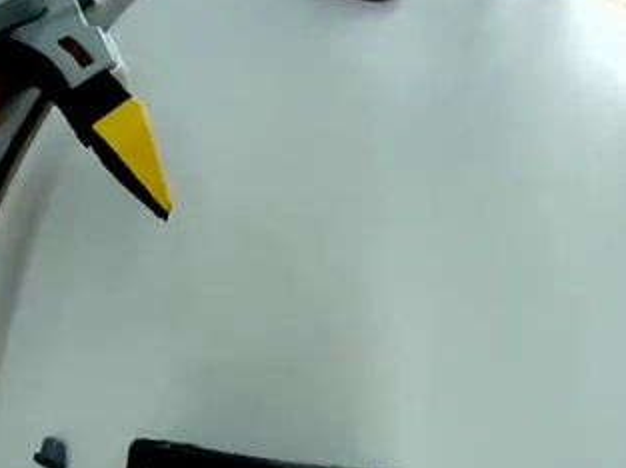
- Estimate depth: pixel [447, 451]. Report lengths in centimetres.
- About 17.2 cm from the camera.
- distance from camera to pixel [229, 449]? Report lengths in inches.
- It's about 7.0 in away.
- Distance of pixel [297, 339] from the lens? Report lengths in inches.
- Depth: 8.1 in.
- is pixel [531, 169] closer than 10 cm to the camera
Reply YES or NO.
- NO
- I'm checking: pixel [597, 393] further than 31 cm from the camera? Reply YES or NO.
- NO
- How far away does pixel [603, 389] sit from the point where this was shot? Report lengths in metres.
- Pixel [603, 389] sits about 0.183 m away.
